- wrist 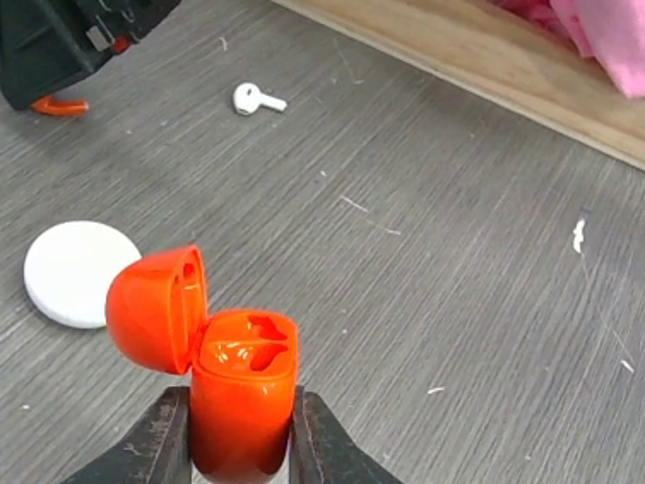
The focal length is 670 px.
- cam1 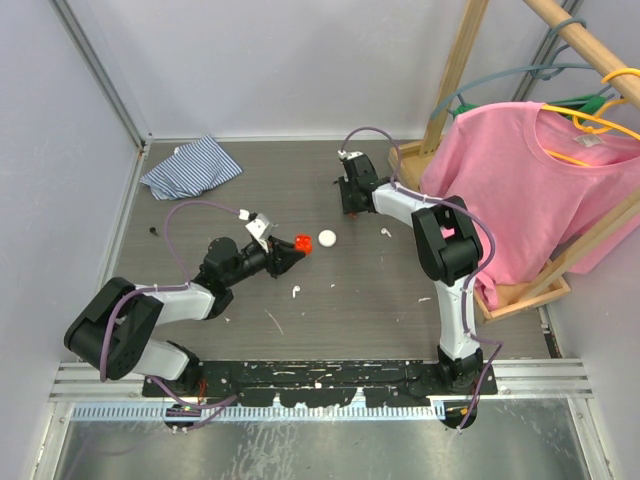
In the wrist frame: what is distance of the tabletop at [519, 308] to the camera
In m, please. It's about 0.36 m away.
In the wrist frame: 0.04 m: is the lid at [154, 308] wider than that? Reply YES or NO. NO.
